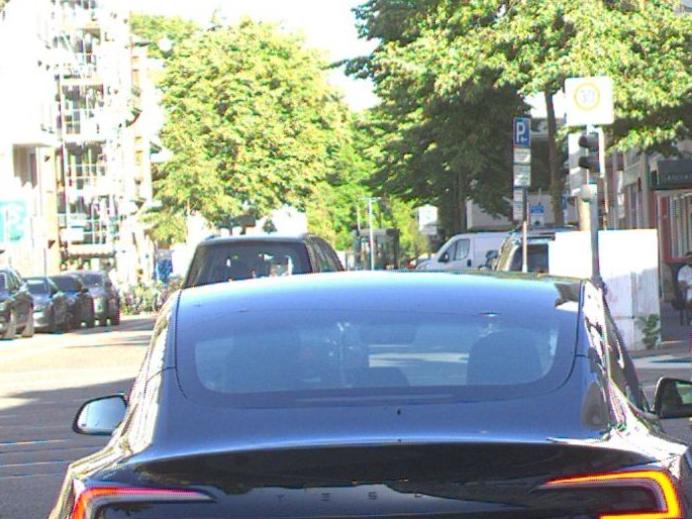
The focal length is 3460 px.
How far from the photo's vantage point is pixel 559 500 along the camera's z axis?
837cm

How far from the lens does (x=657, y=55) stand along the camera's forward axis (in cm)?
4872

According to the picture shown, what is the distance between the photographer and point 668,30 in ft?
161

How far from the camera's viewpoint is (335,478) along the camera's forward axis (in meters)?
8.30
